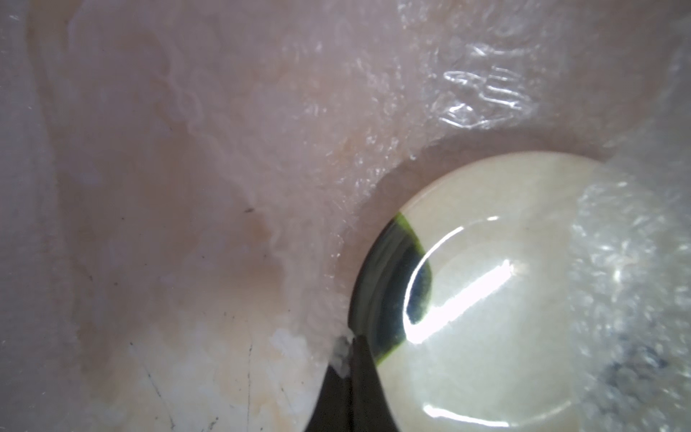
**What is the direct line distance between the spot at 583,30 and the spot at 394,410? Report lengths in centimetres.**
About 18.3 centimetres, straight-line.

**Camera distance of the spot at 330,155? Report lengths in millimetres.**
Roughly 116 millimetres.

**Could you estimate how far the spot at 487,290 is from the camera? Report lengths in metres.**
That's 0.108 metres.

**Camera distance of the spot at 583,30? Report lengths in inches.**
Somewhere near 3.9 inches.

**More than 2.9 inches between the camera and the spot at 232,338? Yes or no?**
yes

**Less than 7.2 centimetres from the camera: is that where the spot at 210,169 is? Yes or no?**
no

